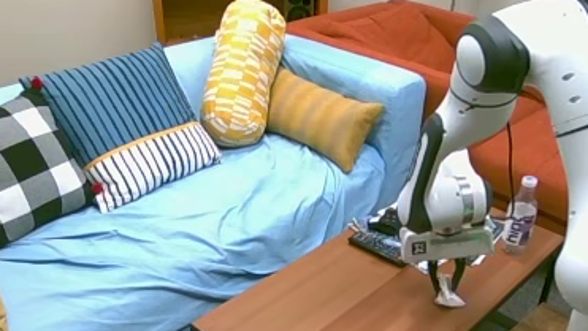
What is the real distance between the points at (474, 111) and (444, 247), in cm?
40.5
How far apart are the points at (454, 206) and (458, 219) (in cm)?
2.9
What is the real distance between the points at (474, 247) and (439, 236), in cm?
8.6
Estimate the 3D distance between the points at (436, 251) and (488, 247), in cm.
11.2
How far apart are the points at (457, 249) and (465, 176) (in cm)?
21.1
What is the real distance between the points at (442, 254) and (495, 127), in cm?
39.0
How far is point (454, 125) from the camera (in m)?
1.04
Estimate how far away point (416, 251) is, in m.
1.35
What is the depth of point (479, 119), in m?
1.01
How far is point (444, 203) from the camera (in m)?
1.16
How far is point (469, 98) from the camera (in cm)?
100.2
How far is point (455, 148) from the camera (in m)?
1.05
